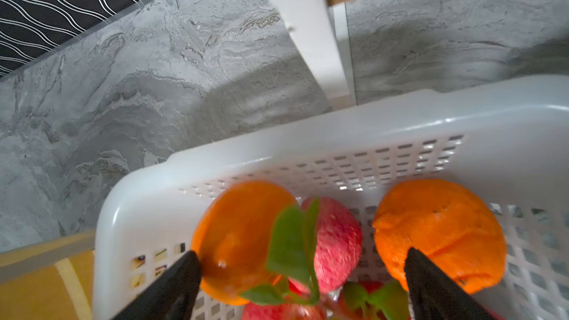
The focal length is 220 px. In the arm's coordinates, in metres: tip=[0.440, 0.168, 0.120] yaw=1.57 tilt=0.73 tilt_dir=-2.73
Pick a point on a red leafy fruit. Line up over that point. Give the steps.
Red leafy fruit: pixel (336, 239)
Going straight down, the gripper lands at: (327, 237)
Offset right in the picture: about 0.005 m
Offset up in the picture: about -0.002 m
Picture right, in the arm's axes = (cos(yaw), sin(yaw)) = (cos(1.57), sin(1.57)) = (0.001, 1.000)
Picture up, in the arm's axes = (-sin(yaw), cos(yaw)) = (-1.000, 0.001)
Move = offset right * picture right + offset up * picture up = 0.005 * (0.001, 1.000) + (-0.002) * (-1.000, 0.001) = (0.002, 0.005) m
New position = tip + move = (0.440, 0.168) + (0.002, 0.005) = (0.442, 0.173) m
Distance to move = sqrt(0.002^2 + 0.005^2) = 0.005 m
Lined up before moving (within 0.02 m)? 0.005 < 0.02, so yes
